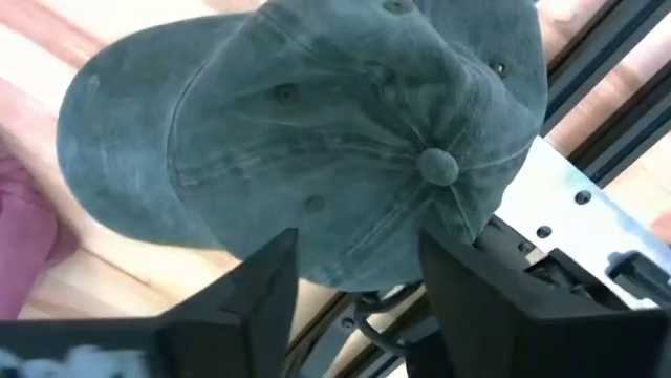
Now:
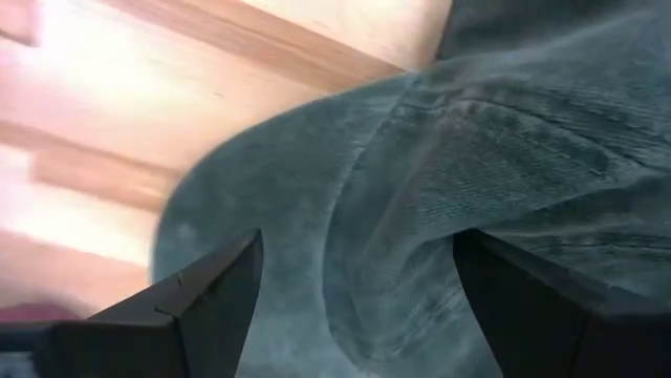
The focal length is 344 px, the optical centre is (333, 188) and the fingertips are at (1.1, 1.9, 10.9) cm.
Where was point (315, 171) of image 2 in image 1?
[187, 58]
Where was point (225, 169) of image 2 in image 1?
[133, 47]
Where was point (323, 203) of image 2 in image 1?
[185, 77]
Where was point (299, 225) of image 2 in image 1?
[165, 90]
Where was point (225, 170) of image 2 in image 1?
[133, 47]
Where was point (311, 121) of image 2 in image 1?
[200, 28]
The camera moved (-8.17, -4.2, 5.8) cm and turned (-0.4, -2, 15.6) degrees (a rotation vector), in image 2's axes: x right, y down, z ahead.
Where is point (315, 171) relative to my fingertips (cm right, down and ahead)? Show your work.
Match in image 1: (187, 58)
Lens distortion: small
Corrected for the turn = (187, 58) rotated by (0.4, 2, -15.6) degrees = (171, 99)
Disparity in x = 171 - 315 = -144 px
Pixels from centre = 171 - 333 = -162 px
Depth = (focal length × move right - pixels from centre × move ahead) / disparity = (344 × (-8.17) - (-162) × 5.8) / (-144) = (-2810.48 - (-939.6)) / (-144) = -1870.88 / (-144) = 13.0 cm
Right of the camera = (x - centre x) × depth / focal length = (315 - 333) × 13.0 / 344 = -0.7 cm
Down from the camera = (y - centre y) × depth / focal length = (171 - 188) × 13.0 / 344 = -0.6 cm
From the fingertips = (right, down, depth) - fingertips = (-0.7, -0.6, 13.0) - (1.1, 1.9, 10.9) = (-1.8, -2.5, 2.1) cm
If I closed now, would that point be between the fingertips? no
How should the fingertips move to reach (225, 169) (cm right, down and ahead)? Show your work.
Match in image 1: (133, 47)
Lens distortion: small
Corrected for the turn = (133, 47) rotated by (0.4, 2, -15.6) degrees = (118, 104)
Disparity in x = 118 - 225 = -107 px
Pixels from centre = 118 - 333 = -215 px
Depth = (focal length × move right - pixels from centre × move ahead) / disparity = (344 × (-8.17) - (-215) × 5.8) / (-107) = (-2810.48 - (-1247)) / (-107) = -1563.48 / (-107) = 14.6 cm
Right of the camera = (x - centre x) × depth / focal length = (225 - 333) × 14.6 / 344 = -4.6 cm
Down from the camera = (y - centre y) × depth / focal length = (169 - 188) × 14.6 / 344 = -0.8 cm
From the fingertips = (right, down, depth) - fingertips = (-4.6, -0.8, 14.6) - (1.1, 1.9, 10.9) = (-5.7, -2.7, 3.7) cm
If I closed now, would that point be between the fingertips? no
